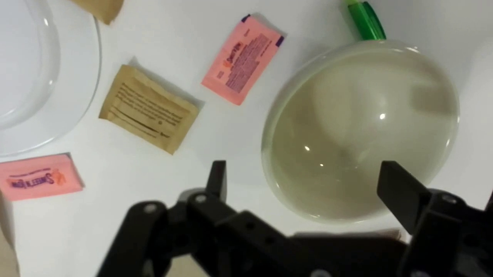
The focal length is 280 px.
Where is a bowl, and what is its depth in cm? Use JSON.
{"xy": [366, 115], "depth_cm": 24.0}
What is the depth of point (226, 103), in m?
0.224
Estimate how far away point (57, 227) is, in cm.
25.7
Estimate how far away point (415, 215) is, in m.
0.125
